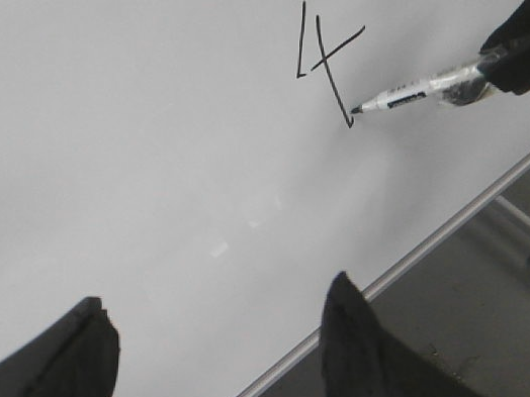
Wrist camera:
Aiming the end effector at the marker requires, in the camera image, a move up.
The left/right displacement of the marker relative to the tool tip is one hundred seventy-four millimetres to the right.
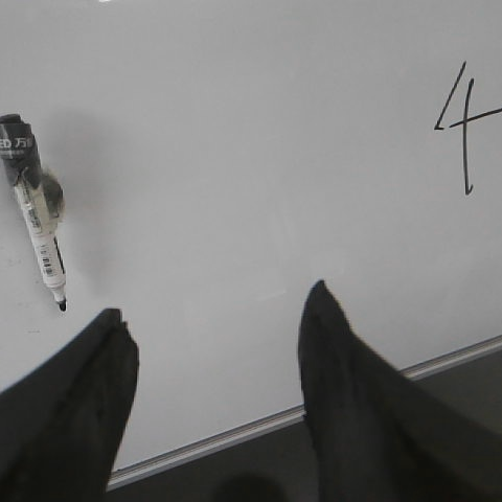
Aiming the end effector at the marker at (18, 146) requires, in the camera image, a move up.
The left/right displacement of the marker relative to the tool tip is one hundred eleven millimetres to the left.
